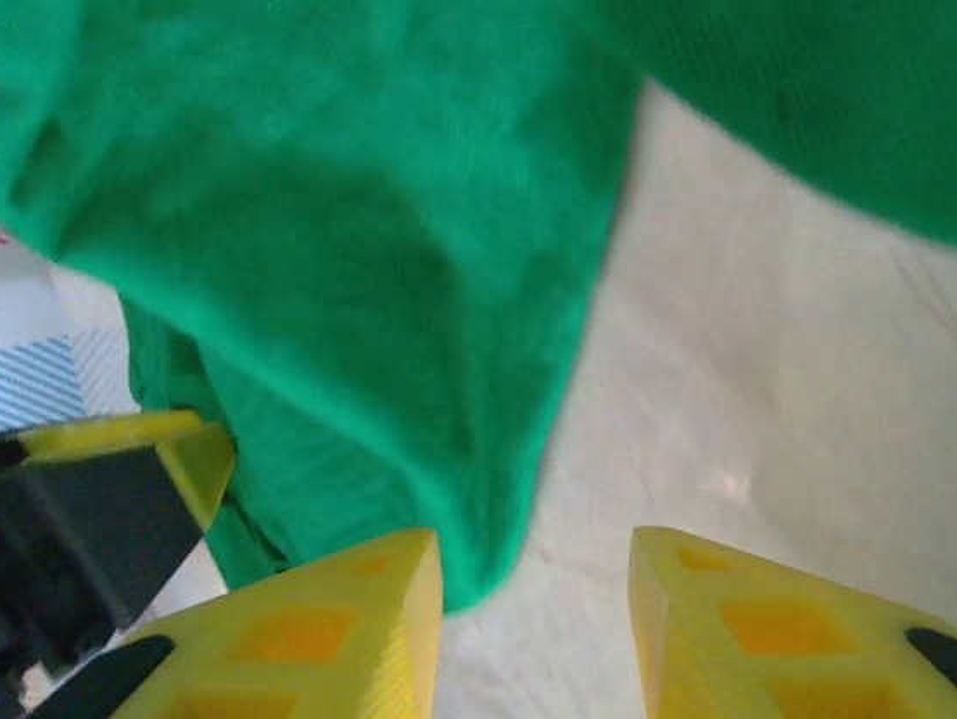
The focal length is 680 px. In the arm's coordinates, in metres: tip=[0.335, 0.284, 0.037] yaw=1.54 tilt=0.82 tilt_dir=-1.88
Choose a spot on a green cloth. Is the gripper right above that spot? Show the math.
Green cloth: pixel (316, 118)
Spot straight below the gripper: (649, 492)
Error right in the picture ≈ -0.067 m
Error up in the picture ≈ 0.060 m
Picture right, in the arm's axes = (cos(yaw), sin(yaw)) = (cos(1.54), sin(1.54)) = (0.031, 1.000)
Picture up, in the arm's axes = (-sin(yaw), cos(yaw)) = (-1.000, 0.031)
Move = error right · picture right + error up · picture up = -0.067 · (0.031, 1.000) + 0.060 · (-1.000, 0.031) = (-0.062, -0.065) m
Target = tip + move = (0.335, 0.284) + (-0.062, -0.065) = (0.273, 0.219) m
Length of the move = √((-0.062)² + (-0.065)²) = 0.090 m
Lined up (within 0.02 m)? 0.090 ≥ 0.02, so no
